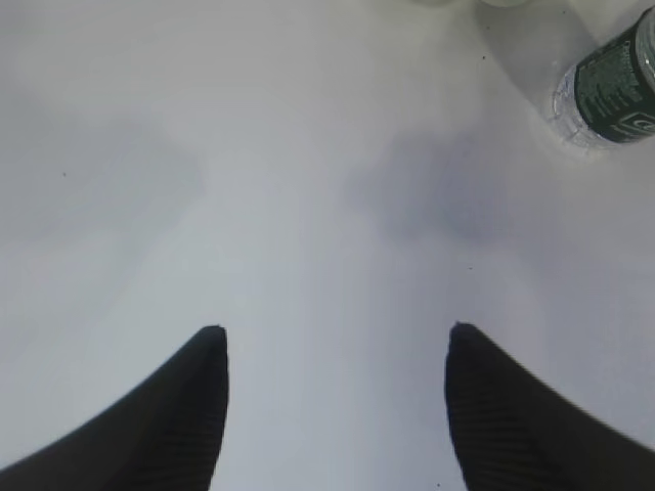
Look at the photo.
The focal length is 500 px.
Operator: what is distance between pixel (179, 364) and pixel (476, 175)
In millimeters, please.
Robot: 234 millimetres.
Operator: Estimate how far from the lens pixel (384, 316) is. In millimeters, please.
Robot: 284 millimetres.
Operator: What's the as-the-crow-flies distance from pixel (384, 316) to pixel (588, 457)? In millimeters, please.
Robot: 217 millimetres.
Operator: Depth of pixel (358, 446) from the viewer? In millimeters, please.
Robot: 279 millimetres.
